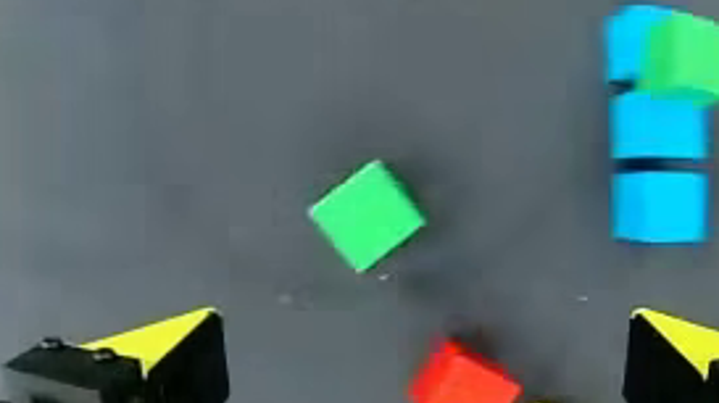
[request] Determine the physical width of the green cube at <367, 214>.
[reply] Approx. 0.031 metres
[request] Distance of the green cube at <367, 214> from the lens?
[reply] Approx. 0.196 metres
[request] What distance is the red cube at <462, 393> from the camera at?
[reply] Approx. 0.195 metres
